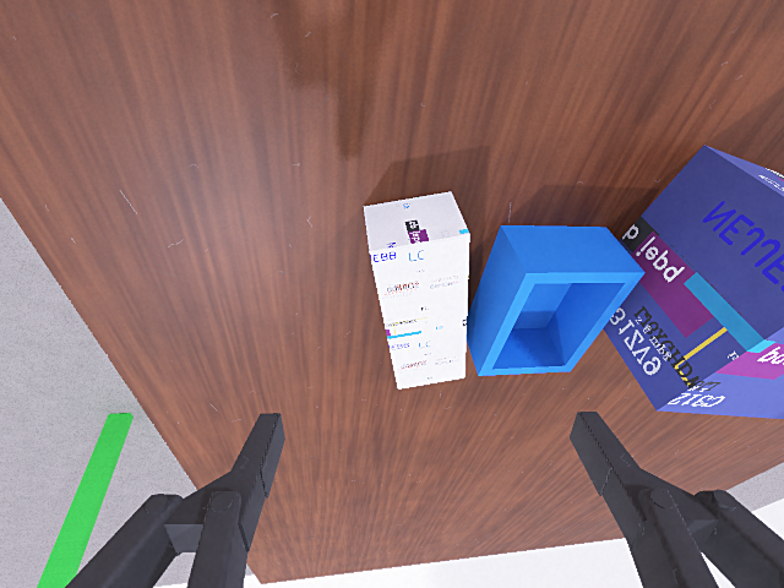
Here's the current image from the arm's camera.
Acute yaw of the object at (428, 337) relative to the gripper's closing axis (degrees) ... 83 degrees
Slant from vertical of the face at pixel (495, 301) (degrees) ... 0 degrees
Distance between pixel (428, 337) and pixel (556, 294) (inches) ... 3.2 inches
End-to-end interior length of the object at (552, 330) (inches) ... 2.5 inches
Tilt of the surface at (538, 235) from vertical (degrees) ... 0 degrees
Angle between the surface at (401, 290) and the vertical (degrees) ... 90 degrees
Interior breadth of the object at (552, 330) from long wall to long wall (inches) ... 1.7 inches
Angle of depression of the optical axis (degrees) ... 44 degrees
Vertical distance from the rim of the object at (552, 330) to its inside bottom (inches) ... 1.1 inches
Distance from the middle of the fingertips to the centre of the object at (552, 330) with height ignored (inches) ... 3.1 inches
